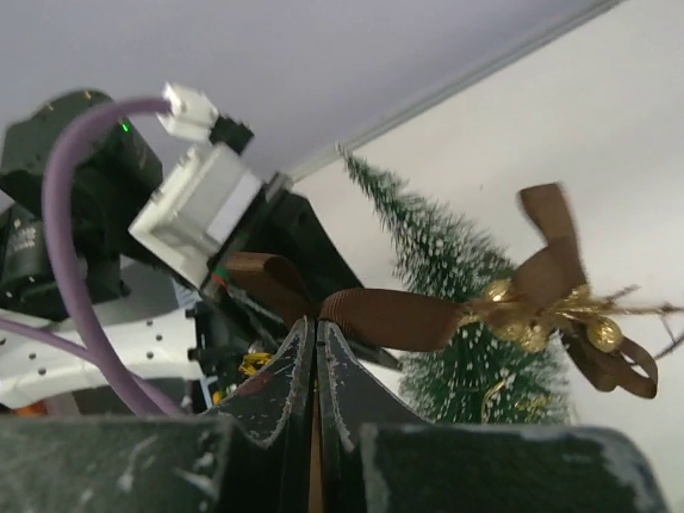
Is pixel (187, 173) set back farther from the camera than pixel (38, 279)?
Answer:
No
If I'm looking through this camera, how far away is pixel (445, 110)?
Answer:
The camera is separated from pixel (445, 110) by 70.0 centimetres.
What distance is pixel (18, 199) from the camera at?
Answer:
Looking through the camera, pixel (18, 199) is about 23.4 centimetres away.
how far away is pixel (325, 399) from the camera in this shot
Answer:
Seen from the camera, pixel (325, 399) lies at a depth of 8.7 centimetres.
